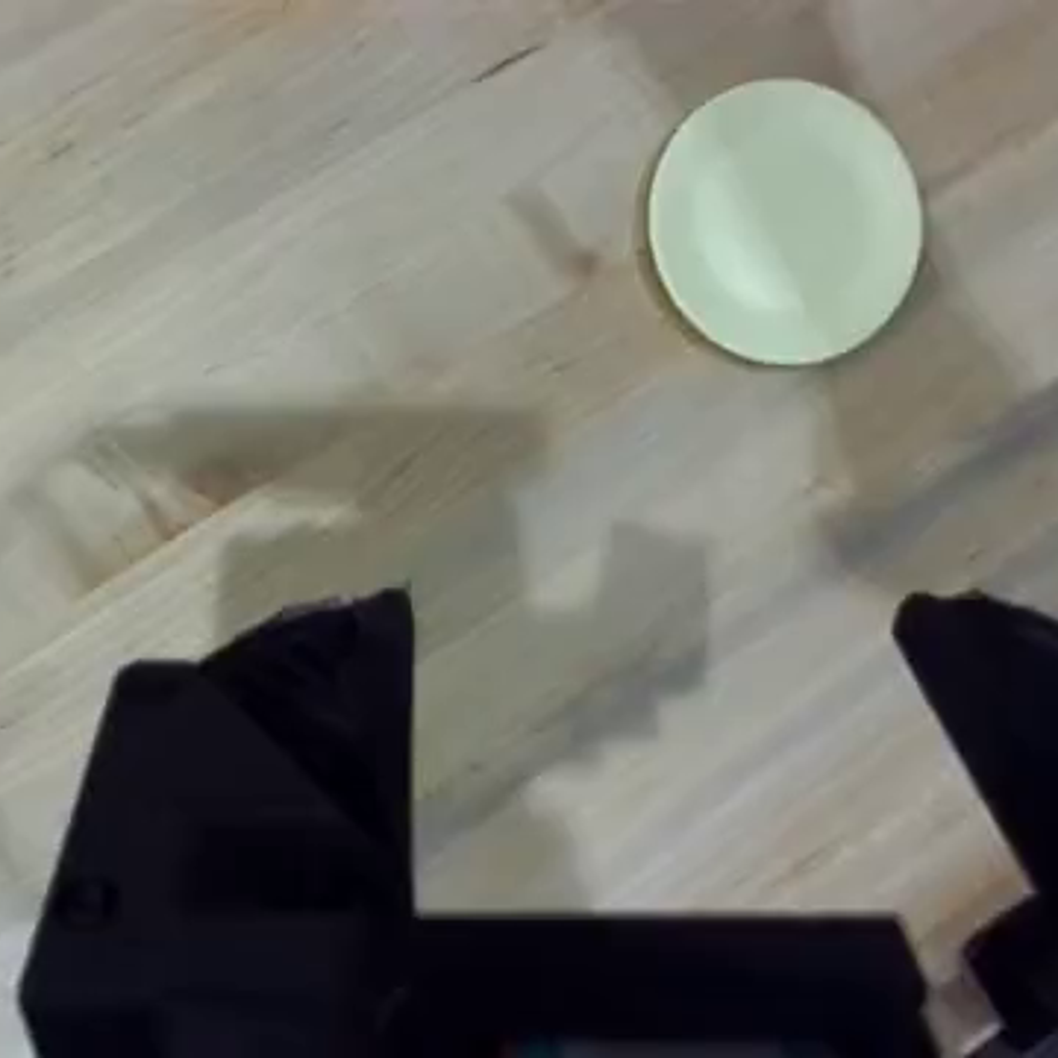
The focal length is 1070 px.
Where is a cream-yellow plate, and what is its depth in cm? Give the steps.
Location: (786, 218)
Edges: (684, 121), (885, 322)
Size in the image = sqrt((885 - 684)^2 + (322 - 121)^2) = 284 px
Actual size: about 11.6 cm
Depth = focal length * actual size / size in the image = 1070 * 11.6 / 284 = 43.7 cm
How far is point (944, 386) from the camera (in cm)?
44.8
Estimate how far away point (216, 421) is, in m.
0.41
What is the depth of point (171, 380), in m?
0.41
